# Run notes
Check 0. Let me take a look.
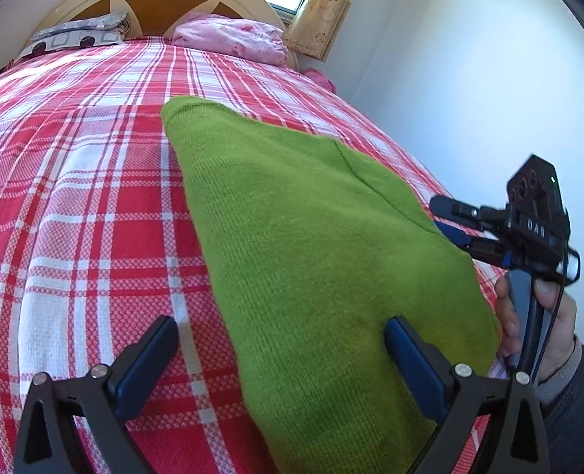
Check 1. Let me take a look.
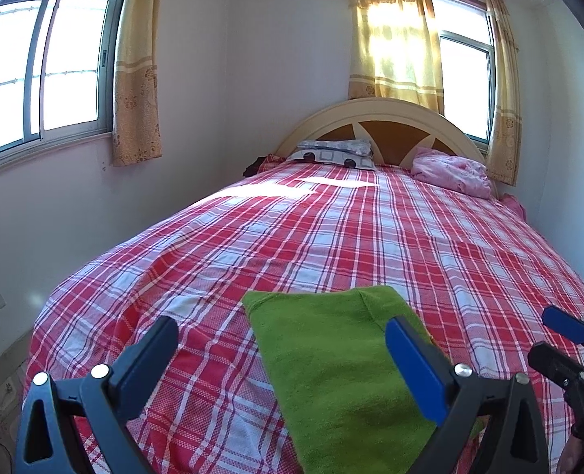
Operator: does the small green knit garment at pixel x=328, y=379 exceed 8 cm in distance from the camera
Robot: yep
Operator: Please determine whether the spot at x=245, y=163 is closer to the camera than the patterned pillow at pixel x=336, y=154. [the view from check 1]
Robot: nope
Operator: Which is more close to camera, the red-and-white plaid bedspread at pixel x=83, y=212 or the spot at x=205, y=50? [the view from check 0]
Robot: the red-and-white plaid bedspread at pixel x=83, y=212
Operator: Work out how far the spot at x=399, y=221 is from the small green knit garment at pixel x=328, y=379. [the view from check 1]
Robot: ~61.1 cm
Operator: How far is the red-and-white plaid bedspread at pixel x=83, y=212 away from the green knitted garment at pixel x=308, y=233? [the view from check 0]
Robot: ~14.6 cm
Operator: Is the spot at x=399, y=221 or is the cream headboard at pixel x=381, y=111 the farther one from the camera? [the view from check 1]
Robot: the cream headboard at pixel x=381, y=111
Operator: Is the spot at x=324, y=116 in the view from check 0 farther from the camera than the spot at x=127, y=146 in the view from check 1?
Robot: nope
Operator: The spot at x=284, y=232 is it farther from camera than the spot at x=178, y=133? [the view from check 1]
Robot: nope
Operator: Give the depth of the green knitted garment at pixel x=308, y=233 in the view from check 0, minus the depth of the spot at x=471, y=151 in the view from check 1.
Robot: -136.1 cm
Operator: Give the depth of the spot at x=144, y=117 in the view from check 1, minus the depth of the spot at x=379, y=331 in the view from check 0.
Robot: 93.8 cm
